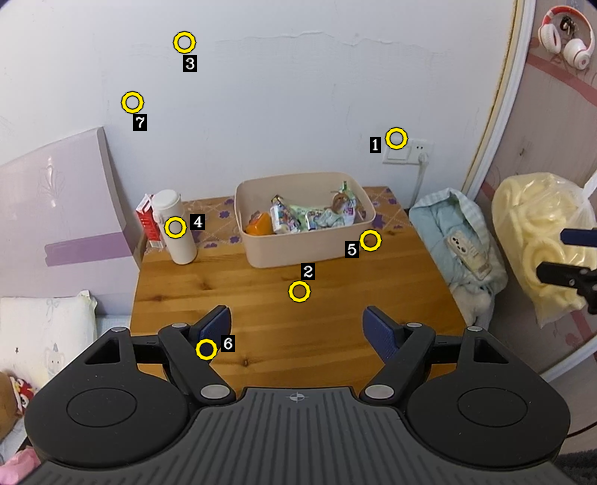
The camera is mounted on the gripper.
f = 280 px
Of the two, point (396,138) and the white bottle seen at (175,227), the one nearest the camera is the white bottle seen at (175,227).
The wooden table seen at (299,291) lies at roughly 57.7 cm from the camera.
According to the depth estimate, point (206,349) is 9.8 cm from the camera.
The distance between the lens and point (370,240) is 69.7 cm.
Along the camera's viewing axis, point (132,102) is 53.0 cm out.
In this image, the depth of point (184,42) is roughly 46.5 cm.
